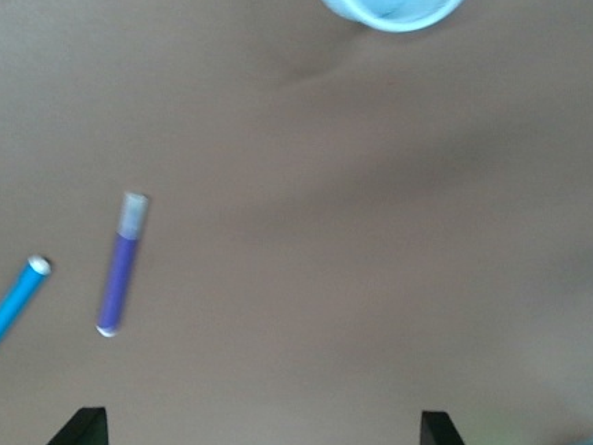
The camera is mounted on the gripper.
Would moving the gripper 8 inches in its pointing direction leave it still before the blue marker? (yes/no) -> yes
need to line the fingers up with the blue marker, which way, left or right? Reply in plain English. -> Left!
